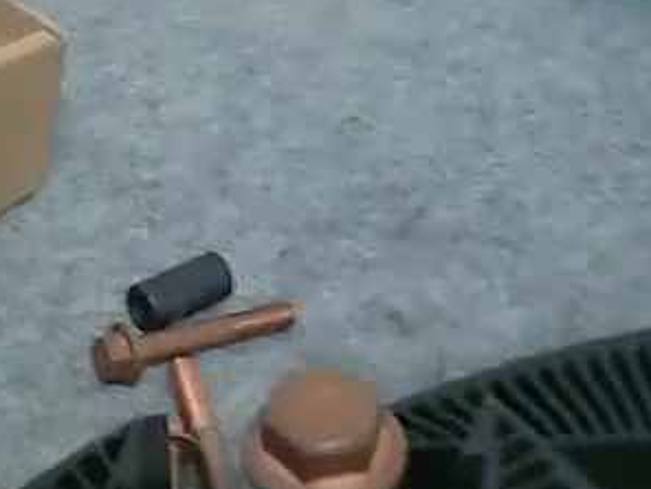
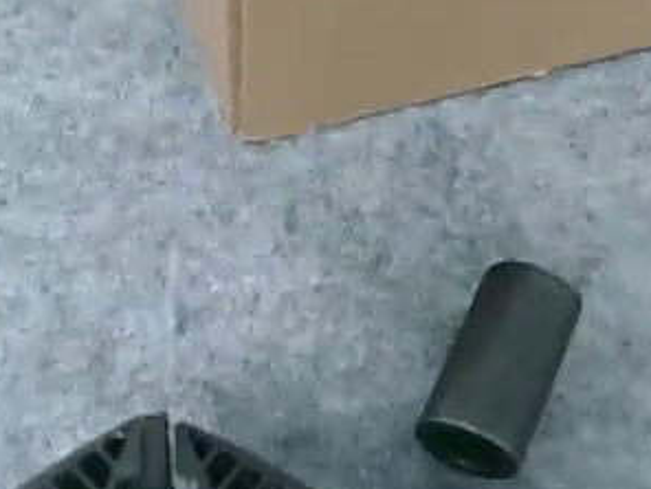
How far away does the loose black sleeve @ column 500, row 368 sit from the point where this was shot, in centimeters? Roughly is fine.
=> about 17 centimeters
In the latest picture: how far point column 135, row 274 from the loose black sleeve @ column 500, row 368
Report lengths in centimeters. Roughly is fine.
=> about 7 centimeters
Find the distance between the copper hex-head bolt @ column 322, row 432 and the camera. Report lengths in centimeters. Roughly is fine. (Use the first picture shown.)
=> about 12 centimeters
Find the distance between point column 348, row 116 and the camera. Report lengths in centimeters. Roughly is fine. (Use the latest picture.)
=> about 21 centimeters
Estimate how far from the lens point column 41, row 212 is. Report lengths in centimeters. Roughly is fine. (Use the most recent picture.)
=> about 19 centimeters
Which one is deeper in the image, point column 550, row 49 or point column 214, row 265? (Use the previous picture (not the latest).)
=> point column 550, row 49
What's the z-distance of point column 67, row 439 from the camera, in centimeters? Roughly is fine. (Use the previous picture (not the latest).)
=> about 29 centimeters
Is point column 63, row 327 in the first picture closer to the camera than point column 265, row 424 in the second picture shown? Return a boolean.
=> false
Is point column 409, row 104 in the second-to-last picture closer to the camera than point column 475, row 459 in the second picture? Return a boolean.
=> false
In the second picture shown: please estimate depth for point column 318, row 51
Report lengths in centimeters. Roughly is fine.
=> about 19 centimeters
